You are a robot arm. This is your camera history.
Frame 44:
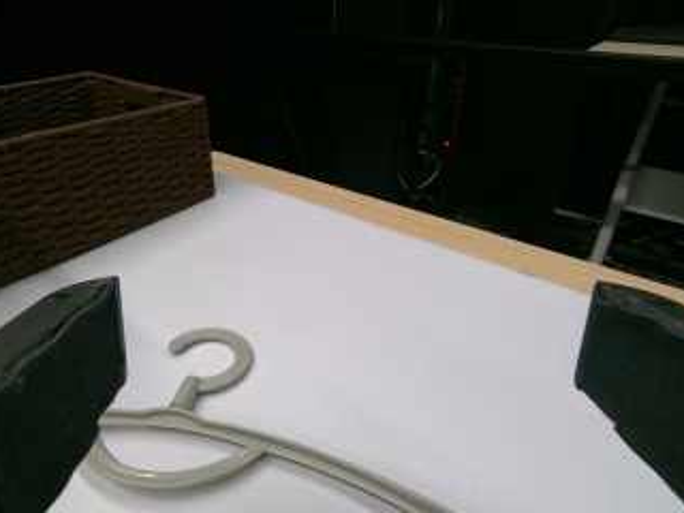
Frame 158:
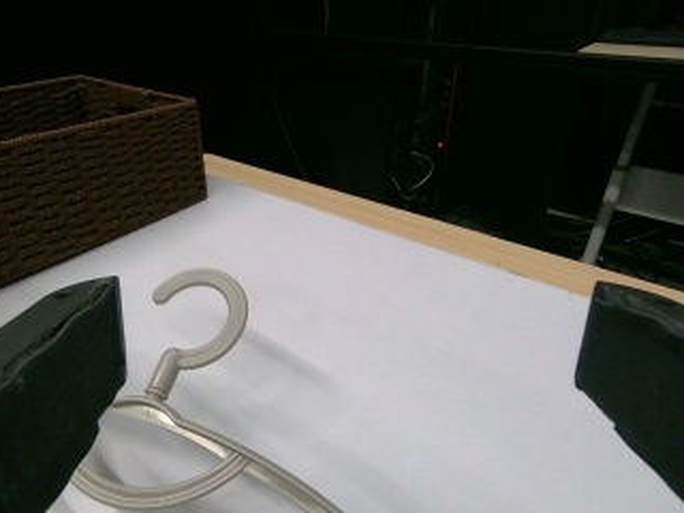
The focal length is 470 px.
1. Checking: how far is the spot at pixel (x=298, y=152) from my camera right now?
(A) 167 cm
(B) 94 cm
(A) 167 cm
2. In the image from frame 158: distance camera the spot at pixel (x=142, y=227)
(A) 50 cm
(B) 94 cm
(A) 50 cm
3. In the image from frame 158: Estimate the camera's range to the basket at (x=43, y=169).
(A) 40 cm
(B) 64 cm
(A) 40 cm
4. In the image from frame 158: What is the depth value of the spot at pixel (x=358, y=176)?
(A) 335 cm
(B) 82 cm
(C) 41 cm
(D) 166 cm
(D) 166 cm
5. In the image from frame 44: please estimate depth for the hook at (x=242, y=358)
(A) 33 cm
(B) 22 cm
(A) 33 cm
